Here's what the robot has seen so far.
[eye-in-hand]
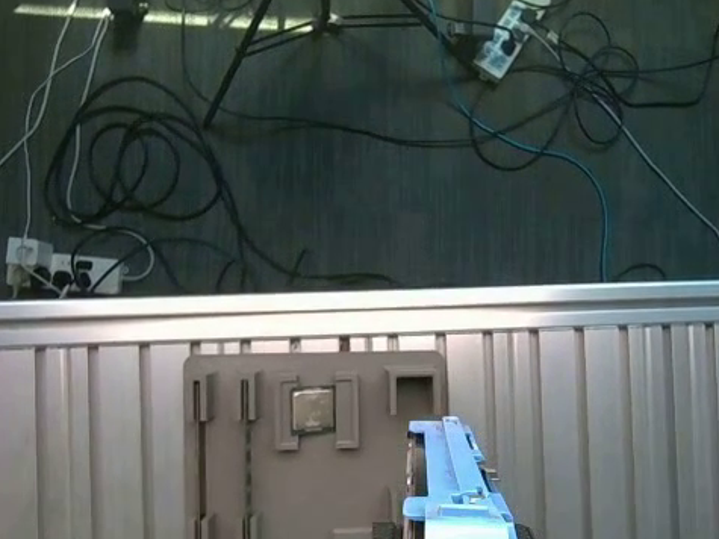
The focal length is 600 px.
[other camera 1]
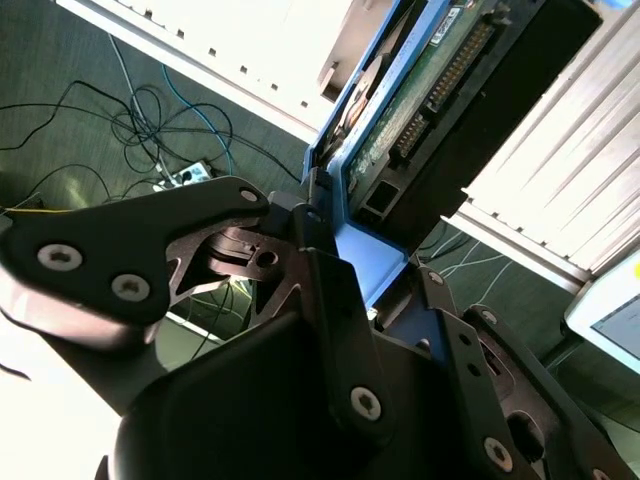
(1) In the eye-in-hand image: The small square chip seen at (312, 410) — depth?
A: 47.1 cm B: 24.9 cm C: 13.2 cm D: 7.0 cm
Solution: A: 47.1 cm
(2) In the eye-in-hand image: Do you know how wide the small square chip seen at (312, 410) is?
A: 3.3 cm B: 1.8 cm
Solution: A: 3.3 cm
